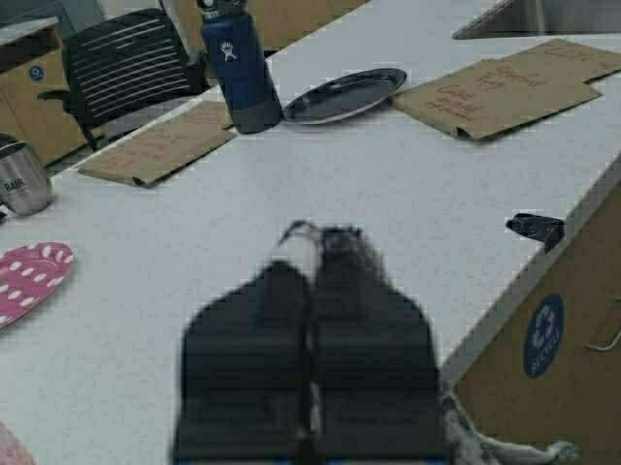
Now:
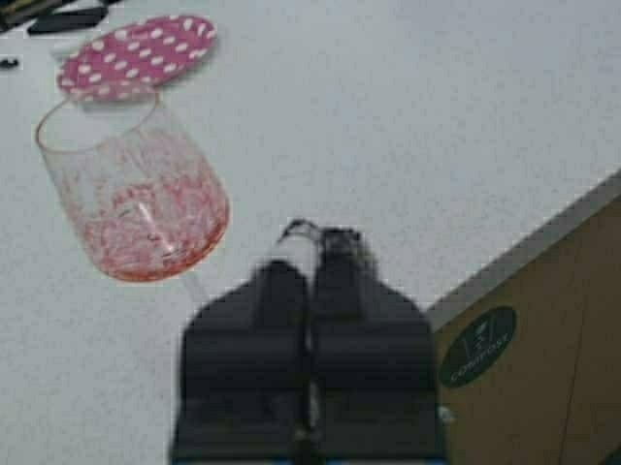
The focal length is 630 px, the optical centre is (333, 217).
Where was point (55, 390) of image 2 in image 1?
out of view
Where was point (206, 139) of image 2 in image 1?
[64, 370]
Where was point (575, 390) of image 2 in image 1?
out of view
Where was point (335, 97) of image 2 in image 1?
[196, 301]
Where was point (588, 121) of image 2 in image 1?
[437, 282]
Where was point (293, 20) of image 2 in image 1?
[153, 231]
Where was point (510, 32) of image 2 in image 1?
[357, 209]
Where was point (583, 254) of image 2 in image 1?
[468, 413]
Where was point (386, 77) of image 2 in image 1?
[245, 273]
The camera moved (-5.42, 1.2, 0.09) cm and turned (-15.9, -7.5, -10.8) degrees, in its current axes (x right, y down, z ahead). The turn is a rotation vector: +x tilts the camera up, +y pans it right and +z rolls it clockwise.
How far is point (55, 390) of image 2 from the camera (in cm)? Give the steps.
Match in image 1: out of view, so can't triangulate
Depth by eye ≈ 44.7 cm
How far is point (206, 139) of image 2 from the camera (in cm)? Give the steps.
Match in image 1: (64, 370)
Lens distortion: small
With the camera's turn undone = (64, 370) rotated by (15.9, 7.5, 10.8) degrees = (154, 148)
Disparity in x = 154 - 206 = -52 px
Pixels from centre = 154 - 333 = -179 px
Depth = (focal length · move right - pixels from centre · move ahead) / disparity = (630 · (-5.42) - (-179) · 0.09) / (-52) = (-3414.6 - (-16.11)) / (-52) = -3398.49 / (-52) = 65.4 cm
